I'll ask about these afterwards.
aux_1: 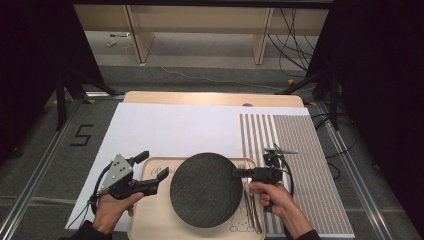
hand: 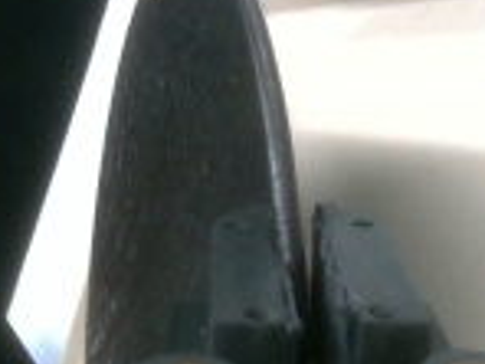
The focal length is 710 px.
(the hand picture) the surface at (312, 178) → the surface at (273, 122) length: 149 mm
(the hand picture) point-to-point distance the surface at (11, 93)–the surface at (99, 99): 855 mm
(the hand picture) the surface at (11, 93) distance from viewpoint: 1269 mm
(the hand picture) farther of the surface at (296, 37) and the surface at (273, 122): the surface at (296, 37)
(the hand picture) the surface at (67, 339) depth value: 411 mm
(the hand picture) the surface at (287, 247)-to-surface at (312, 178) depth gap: 158 mm
